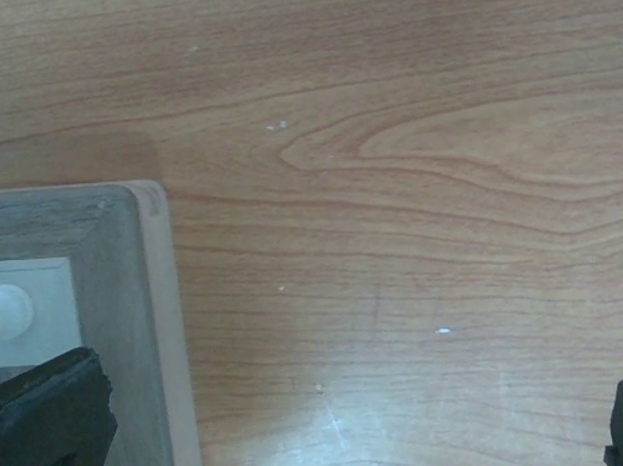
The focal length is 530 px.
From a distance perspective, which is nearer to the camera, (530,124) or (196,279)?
(530,124)

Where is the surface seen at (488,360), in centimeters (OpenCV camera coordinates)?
(6.1, 4.4, 17.9)

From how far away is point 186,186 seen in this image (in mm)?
183

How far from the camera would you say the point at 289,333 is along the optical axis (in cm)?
18.8

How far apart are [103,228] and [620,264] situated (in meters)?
0.17

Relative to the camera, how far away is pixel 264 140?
0.18 metres

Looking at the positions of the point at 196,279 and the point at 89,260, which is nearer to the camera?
the point at 89,260

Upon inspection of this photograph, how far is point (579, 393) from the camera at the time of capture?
177 mm

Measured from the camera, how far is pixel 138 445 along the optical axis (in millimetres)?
175

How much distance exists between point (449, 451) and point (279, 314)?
0.255 feet

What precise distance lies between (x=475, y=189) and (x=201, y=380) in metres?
0.12

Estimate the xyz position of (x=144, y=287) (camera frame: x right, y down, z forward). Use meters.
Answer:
(-0.050, 0.016, 0.167)

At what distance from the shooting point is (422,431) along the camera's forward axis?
188mm

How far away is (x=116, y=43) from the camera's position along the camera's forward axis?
0.18 meters

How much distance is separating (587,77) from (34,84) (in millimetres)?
184

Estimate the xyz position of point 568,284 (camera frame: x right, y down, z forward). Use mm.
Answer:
(86, 18, 171)

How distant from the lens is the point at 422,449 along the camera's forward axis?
189mm

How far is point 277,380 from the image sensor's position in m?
0.19

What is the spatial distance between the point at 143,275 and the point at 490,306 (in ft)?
0.37

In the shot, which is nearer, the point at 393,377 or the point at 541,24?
the point at 541,24

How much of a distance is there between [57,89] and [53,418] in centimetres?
13.6
